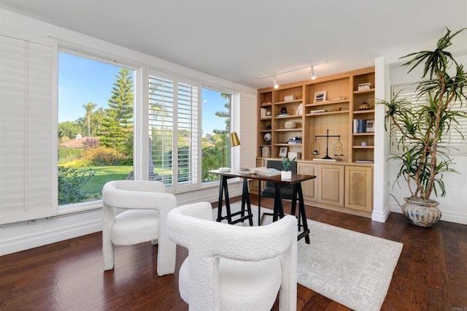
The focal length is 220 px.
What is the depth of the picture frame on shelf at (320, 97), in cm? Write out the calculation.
Endpoints: (313, 96), (326, 96)
True size: about 25.8 cm
Size in pixels = 326 - 313 = 13 px
Depth = focal length * true size / size in pixels = 220 * 25.8 / 13 = 436.6 cm
